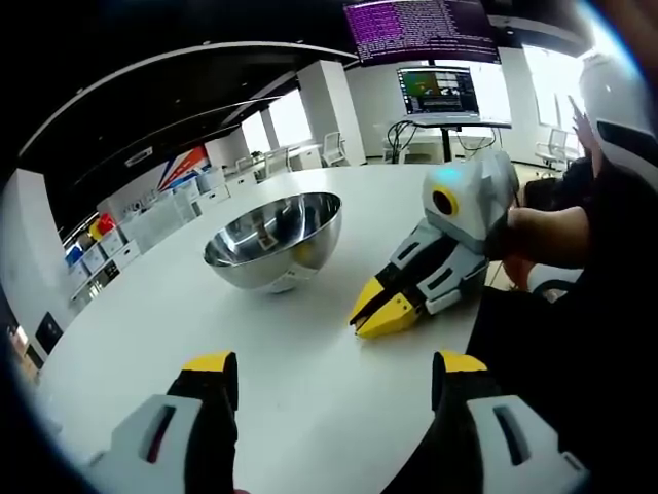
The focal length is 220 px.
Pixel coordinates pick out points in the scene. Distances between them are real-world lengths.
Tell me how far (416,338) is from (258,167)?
9.579 feet

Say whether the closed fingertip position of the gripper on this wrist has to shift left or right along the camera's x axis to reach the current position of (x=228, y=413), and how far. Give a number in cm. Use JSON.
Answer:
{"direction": "left", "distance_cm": 3.8}

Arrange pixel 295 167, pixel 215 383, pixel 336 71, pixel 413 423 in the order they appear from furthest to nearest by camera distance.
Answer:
pixel 336 71 → pixel 295 167 → pixel 413 423 → pixel 215 383

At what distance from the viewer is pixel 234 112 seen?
4.826 m

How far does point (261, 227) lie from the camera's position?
326 millimetres

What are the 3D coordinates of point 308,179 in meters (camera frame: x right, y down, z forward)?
(-0.122, -0.318, 0.924)

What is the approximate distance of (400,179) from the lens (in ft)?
2.066

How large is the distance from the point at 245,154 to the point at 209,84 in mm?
3527

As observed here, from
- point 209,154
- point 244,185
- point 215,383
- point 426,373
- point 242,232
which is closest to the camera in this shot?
point 215,383

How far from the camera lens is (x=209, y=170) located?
203.7 centimetres

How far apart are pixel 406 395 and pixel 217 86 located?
16.455 feet

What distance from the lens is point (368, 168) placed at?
2.861 feet

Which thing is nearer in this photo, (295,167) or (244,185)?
(244,185)

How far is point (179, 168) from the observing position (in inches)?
212.53

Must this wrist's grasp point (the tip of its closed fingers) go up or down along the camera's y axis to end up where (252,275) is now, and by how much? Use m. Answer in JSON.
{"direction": "up", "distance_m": 0.026}

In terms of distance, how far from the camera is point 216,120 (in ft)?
15.931

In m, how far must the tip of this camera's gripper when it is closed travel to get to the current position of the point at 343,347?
0.086

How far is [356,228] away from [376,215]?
6.3 cm

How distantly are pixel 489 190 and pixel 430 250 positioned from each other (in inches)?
3.39

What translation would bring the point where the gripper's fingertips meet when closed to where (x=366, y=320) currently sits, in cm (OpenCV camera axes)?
(2.9, 1.1, 6.3)

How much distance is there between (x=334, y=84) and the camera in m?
3.402

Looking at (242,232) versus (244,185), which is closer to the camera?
(242,232)

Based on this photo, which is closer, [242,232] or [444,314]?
[444,314]

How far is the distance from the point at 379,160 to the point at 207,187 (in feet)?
11.614

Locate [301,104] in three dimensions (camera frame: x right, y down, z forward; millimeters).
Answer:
(-853, -3610, 4422)

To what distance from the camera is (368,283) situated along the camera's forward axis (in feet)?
0.685

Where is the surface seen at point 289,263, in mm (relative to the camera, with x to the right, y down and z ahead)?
(-47, 13, 216)
